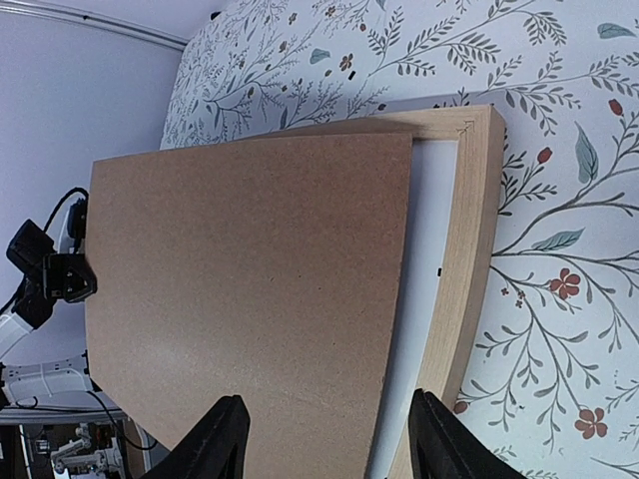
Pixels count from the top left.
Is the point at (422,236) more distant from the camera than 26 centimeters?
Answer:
No
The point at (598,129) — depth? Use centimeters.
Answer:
Its depth is about 12.8 centimeters.
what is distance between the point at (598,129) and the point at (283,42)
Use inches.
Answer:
It's about 13.5 inches.
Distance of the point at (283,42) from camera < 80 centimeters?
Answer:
Yes
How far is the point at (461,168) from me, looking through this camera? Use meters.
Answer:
Estimated at 0.166 meters.
